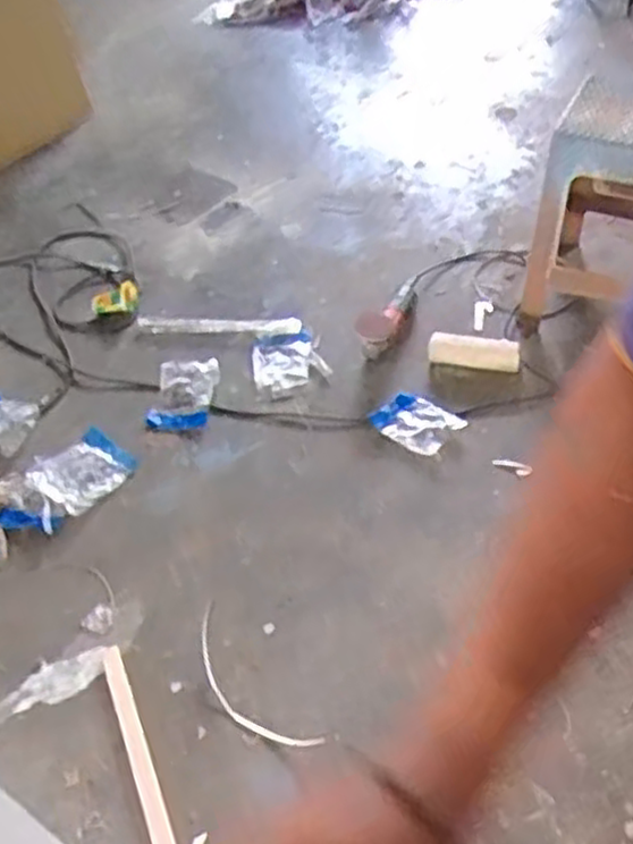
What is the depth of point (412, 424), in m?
1.75
